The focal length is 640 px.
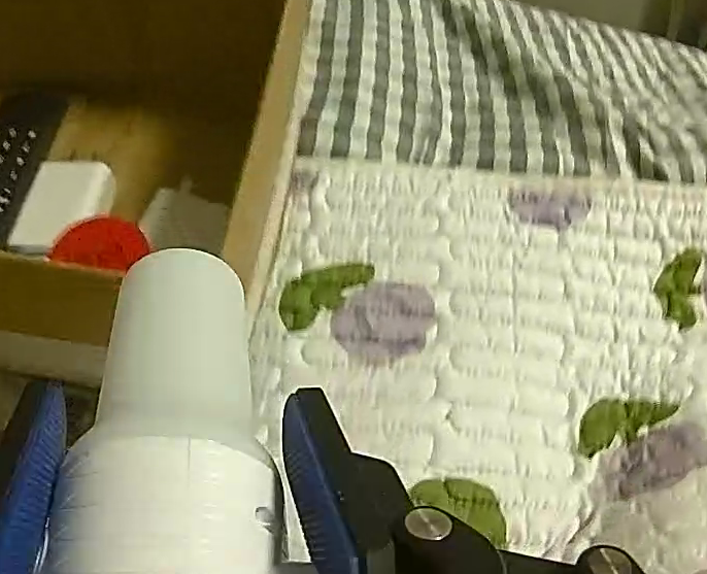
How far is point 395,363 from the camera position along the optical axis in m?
0.270

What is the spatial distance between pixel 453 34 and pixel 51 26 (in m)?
0.274

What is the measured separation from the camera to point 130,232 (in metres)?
0.203

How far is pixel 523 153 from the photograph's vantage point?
1.138 feet

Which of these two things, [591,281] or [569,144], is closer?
[591,281]

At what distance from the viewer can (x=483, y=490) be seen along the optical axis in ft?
0.779

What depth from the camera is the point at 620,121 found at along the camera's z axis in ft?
1.132

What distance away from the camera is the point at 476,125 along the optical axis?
367 mm

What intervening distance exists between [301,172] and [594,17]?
5.506ft

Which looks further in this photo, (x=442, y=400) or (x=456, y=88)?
(x=456, y=88)

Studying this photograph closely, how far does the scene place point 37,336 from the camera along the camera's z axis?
0.616 ft

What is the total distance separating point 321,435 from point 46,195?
0.758ft

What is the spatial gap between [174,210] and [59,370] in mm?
89

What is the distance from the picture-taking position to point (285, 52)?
229mm

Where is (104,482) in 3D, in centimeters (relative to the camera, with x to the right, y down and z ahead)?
(-3.6, 3.0, 8.8)

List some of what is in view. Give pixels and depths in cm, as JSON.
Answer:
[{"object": "box", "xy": [11, 266], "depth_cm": 15.7}, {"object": "quilt", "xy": [588, 369], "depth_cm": 28.0}, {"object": "white plastic bottle", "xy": [171, 472], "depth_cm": 9.0}, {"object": "white block", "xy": [63, 194], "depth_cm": 27.3}, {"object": "grey checked sheet", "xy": [485, 60], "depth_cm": 40.9}, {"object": "black remote", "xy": [1, 173], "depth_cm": 27.7}]

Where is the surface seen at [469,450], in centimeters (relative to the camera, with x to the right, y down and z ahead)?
(4.9, 6.5, 24.8)
